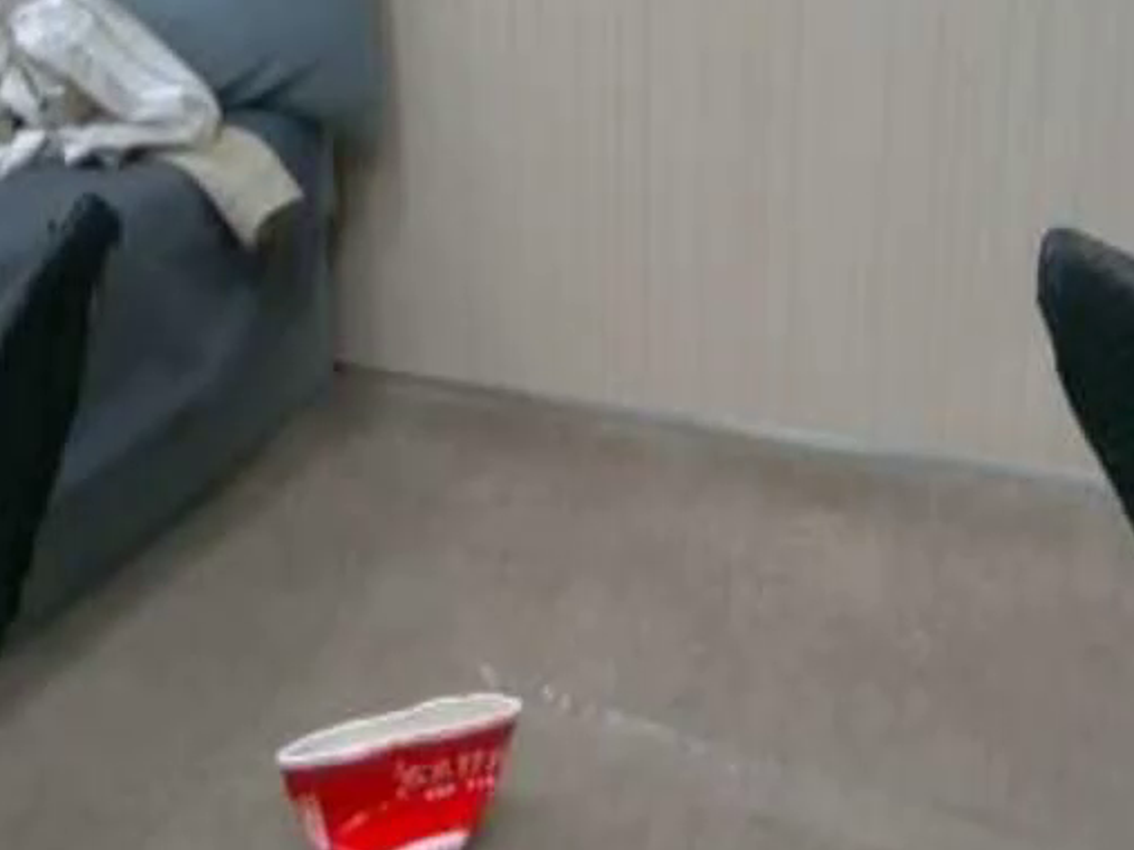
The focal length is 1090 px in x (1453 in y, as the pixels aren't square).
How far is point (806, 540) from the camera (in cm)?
100.3
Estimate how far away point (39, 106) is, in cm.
105.6
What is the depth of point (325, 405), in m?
1.296
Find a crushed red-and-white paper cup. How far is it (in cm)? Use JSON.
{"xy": [401, 799], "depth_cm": 70.2}
